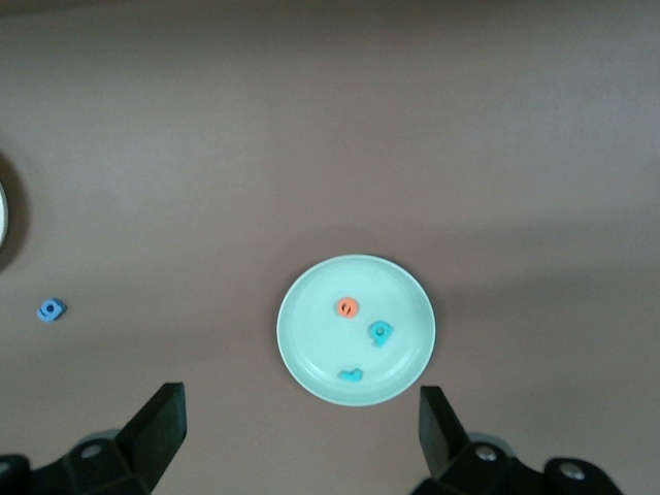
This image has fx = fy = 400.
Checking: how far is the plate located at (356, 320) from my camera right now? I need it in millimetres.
519
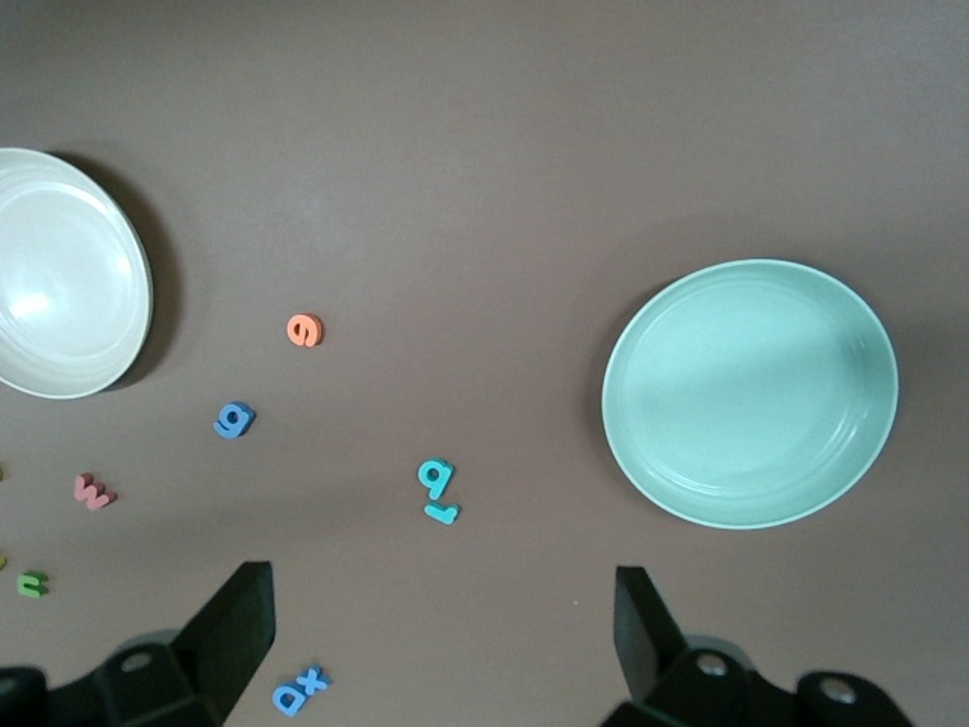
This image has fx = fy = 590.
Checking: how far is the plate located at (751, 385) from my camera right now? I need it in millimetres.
427
